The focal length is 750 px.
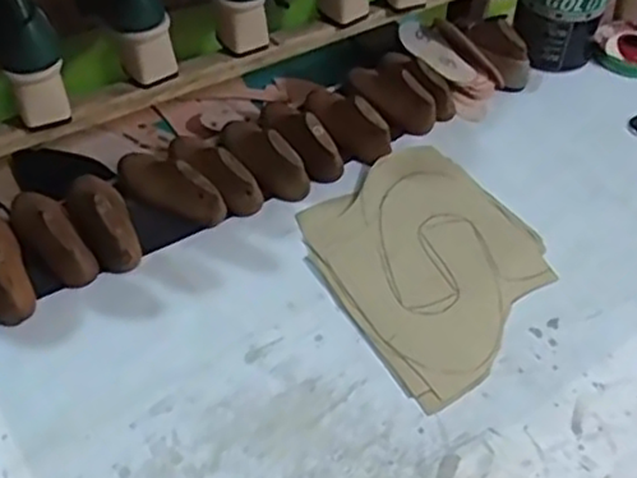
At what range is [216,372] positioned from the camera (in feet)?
2.244

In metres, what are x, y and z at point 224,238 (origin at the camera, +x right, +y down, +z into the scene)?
(-0.099, -0.001, 0.786)

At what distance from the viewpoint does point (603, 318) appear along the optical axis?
0.715 meters

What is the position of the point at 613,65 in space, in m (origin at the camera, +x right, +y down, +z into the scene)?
(0.383, -0.225, 0.972)

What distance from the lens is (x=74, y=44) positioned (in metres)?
1.162

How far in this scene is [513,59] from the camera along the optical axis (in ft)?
3.033

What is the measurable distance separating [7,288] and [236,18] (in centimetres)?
35.5

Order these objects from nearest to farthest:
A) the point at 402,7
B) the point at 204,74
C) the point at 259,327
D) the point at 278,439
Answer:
the point at 278,439 < the point at 259,327 < the point at 204,74 < the point at 402,7

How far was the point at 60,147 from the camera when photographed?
1.053m

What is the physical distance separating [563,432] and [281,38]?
1.637 ft

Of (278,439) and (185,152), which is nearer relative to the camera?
(278,439)

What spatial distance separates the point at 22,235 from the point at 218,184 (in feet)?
0.658

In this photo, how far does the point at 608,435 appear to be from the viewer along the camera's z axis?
2.113 ft

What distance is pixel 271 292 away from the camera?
73.8 centimetres

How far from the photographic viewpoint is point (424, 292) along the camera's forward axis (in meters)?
0.728

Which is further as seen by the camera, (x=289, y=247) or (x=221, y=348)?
(x=289, y=247)

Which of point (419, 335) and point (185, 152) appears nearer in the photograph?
point (419, 335)

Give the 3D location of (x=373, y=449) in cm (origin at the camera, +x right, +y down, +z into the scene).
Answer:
(4.7, 17.8, 63.7)

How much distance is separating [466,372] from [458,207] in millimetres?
194

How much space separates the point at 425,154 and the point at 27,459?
1.694ft

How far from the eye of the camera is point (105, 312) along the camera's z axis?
2.353ft

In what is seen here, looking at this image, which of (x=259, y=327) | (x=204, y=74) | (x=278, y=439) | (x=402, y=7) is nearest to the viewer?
(x=278, y=439)
